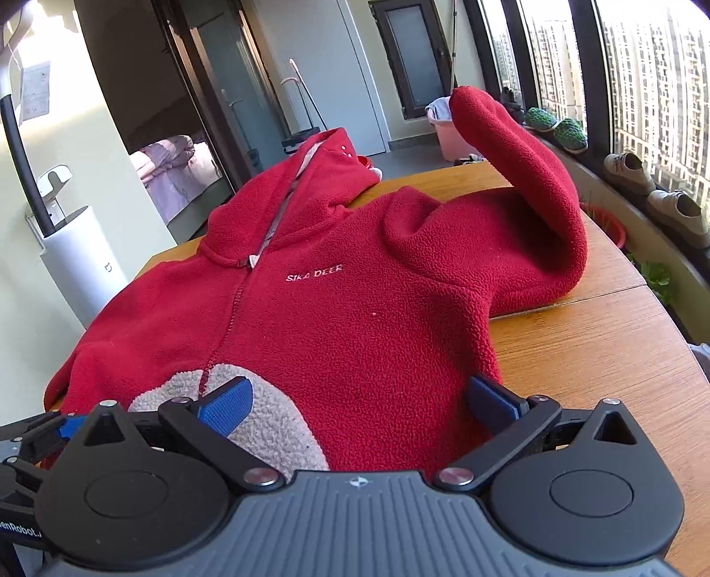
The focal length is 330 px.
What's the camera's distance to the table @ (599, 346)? approx. 14 cm
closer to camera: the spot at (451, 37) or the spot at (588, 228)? the spot at (588, 228)
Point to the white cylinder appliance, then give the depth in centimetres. (80, 262), 38 cm
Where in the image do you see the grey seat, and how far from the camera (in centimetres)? no grey seat in this image
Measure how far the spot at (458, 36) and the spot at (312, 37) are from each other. approx. 99 cm
